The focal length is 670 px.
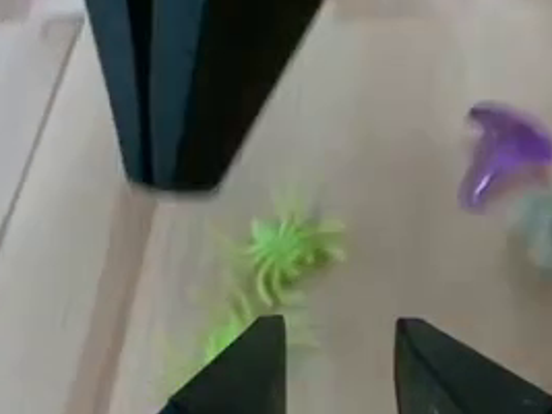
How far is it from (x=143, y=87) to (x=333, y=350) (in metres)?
0.073

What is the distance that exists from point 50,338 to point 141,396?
30 millimetres

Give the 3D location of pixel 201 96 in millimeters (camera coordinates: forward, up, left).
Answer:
(97, 16, 11)

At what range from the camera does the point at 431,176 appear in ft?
0.539

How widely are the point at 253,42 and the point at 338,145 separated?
80mm

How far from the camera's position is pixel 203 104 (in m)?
0.098

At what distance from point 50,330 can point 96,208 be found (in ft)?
0.118

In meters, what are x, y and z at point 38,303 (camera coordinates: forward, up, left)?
(0.169, -0.024, 0.060)

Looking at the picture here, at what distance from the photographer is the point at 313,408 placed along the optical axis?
13.8 centimetres

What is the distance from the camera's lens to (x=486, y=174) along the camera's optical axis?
6.33 inches

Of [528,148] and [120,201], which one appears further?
[120,201]

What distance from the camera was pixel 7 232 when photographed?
0.185 m

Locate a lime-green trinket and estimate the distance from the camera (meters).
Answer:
(286,249), 0.160 meters

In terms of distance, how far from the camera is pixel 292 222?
0.165 metres

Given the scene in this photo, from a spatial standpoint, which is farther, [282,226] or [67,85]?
[67,85]

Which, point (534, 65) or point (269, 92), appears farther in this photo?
point (534, 65)

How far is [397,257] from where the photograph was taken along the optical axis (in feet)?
0.504

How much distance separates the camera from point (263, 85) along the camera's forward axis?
0.106m
